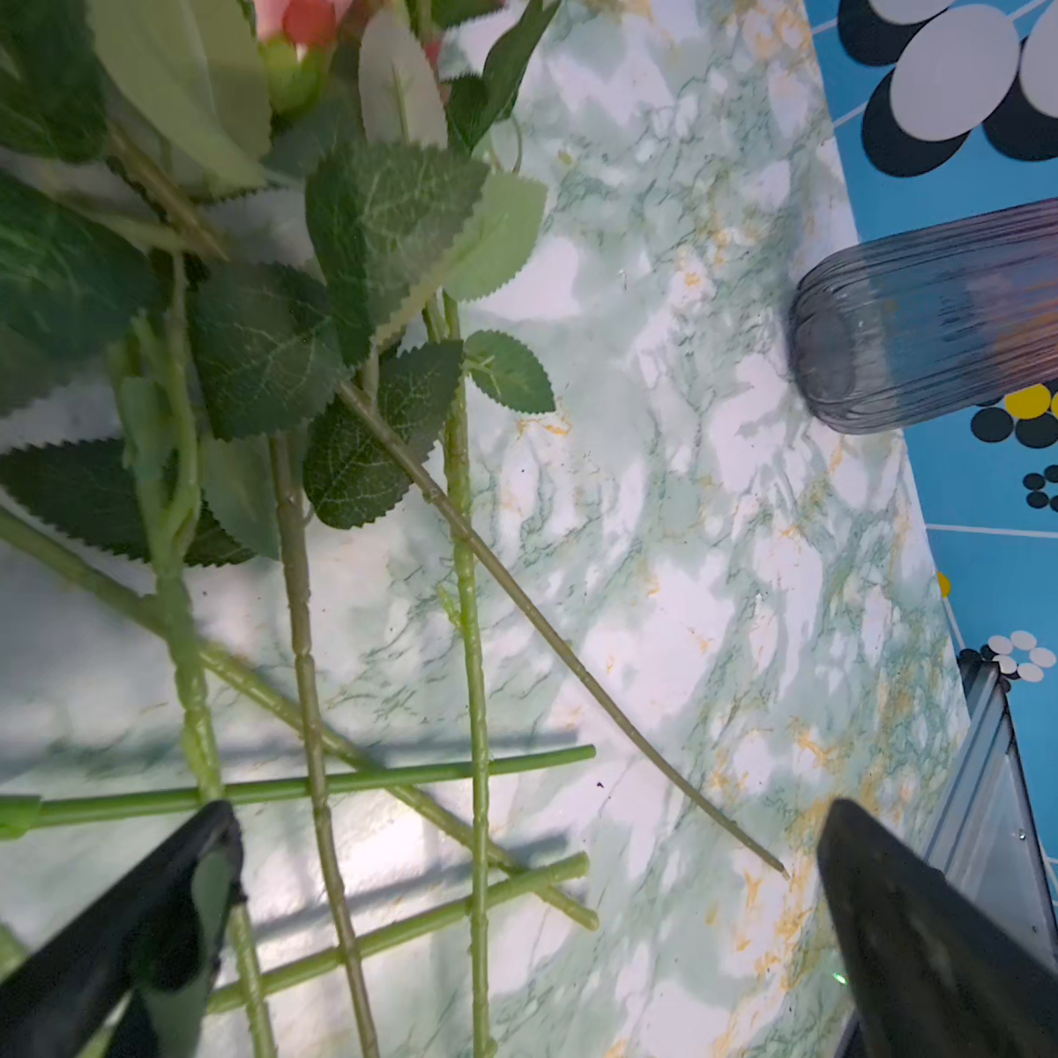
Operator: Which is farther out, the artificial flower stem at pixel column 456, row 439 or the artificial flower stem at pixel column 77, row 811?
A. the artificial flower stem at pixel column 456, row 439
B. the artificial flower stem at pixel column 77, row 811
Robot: A
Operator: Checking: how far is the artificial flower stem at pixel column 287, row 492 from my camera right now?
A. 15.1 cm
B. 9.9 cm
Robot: A
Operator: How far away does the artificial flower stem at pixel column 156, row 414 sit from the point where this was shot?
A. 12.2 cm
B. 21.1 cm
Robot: A
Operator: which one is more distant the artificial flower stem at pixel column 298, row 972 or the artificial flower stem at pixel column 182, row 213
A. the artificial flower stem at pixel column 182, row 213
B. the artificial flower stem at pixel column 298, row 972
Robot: B
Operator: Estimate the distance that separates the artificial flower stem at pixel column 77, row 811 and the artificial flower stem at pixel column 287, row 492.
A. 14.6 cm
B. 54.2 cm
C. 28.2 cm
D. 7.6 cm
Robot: D
